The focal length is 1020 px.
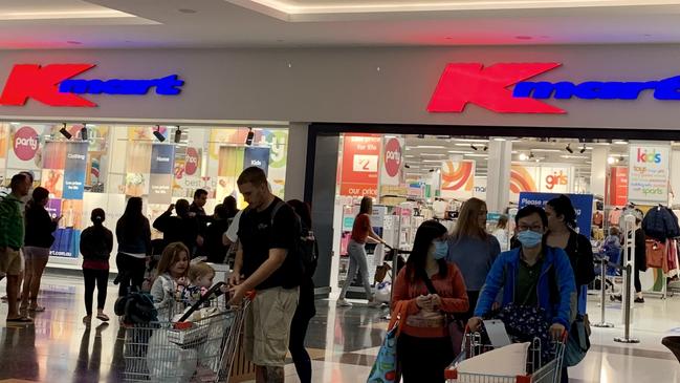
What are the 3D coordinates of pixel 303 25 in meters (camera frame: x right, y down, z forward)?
(-0.44, -1.99, 12.20)

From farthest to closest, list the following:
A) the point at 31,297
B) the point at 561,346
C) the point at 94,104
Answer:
1. the point at 94,104
2. the point at 31,297
3. the point at 561,346

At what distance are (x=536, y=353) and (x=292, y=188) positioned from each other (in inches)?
374

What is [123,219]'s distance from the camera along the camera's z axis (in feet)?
37.9

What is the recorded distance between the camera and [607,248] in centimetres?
1316

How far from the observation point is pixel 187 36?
44.5ft

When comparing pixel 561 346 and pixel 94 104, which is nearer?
pixel 561 346

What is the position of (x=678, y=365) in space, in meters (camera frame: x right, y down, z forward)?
(3.46, 1.78, 10.38)

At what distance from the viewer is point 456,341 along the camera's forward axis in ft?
20.3

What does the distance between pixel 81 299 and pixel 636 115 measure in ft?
25.2

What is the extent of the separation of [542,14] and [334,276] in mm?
6320

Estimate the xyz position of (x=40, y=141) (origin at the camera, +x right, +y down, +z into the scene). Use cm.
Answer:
(-539, -90, 1827)

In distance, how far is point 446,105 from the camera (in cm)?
1311

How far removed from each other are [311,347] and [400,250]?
188 inches

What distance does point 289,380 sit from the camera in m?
8.02

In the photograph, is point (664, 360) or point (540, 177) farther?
point (540, 177)

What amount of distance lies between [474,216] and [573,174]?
44.0 feet

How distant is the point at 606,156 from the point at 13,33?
10.7 m

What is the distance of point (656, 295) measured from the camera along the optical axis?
20641 millimetres

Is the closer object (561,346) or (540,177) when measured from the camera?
(561,346)

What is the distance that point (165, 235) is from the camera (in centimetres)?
1173

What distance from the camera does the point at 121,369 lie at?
812 centimetres

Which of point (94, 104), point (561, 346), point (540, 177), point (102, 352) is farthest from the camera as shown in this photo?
point (540, 177)
